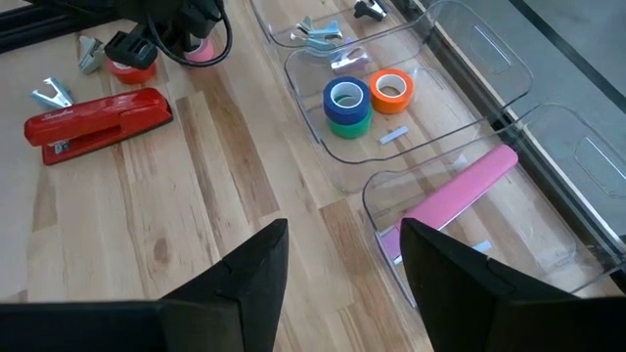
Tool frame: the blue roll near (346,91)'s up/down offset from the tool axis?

Moving 0.012 m up aligns it.

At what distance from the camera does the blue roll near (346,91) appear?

It's 0.430 m away.

